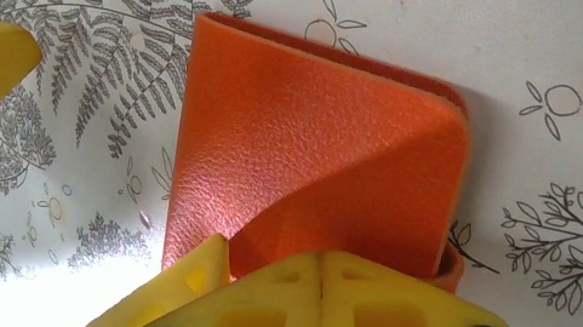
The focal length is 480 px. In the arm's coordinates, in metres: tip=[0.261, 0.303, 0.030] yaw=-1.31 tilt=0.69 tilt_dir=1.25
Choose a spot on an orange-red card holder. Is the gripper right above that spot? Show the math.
Orange-red card holder: at (312, 156)
Where the gripper would land: (366, 243)
Error right in the image ≈ -0.006 m
Error up in the image ≈ 0.022 m
Image right, in the arm's axes = (cos(yaw), sin(yaw)) = (cos(-1.31), sin(-1.31)) = (0.258, -0.966)
Image up, in the arm's axes = (-sin(yaw), cos(yaw)) = (0.966, 0.258)
Move = error right · image right + error up · image up = -0.006 · (0.258, -0.966) + 0.022 · (0.966, 0.258) = (0.020, 0.011) m
Goal = tip + move = (0.261, 0.303) + (0.020, 0.011) = (0.281, 0.314) m
Distance to move = √(0.020² + 0.011²) = 0.023 m
Lined up (within 0.02 m)? 0.023 ≥ 0.02, so no
